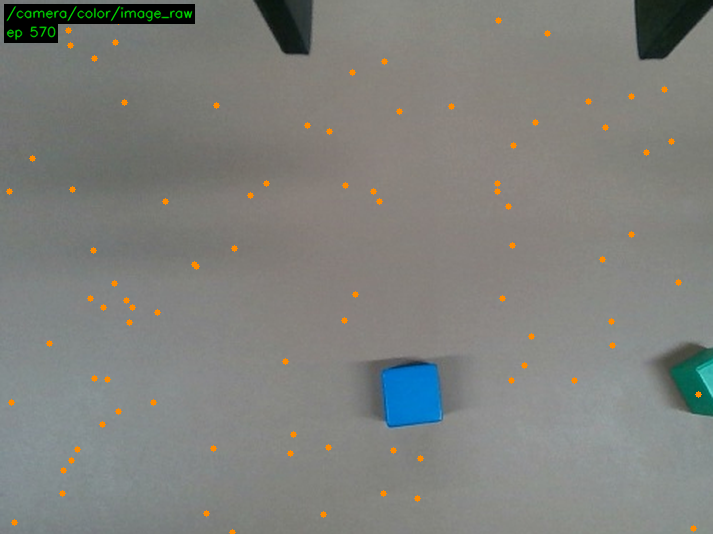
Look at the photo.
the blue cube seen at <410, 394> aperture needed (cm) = 5.1
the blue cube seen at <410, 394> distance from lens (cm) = 48.1
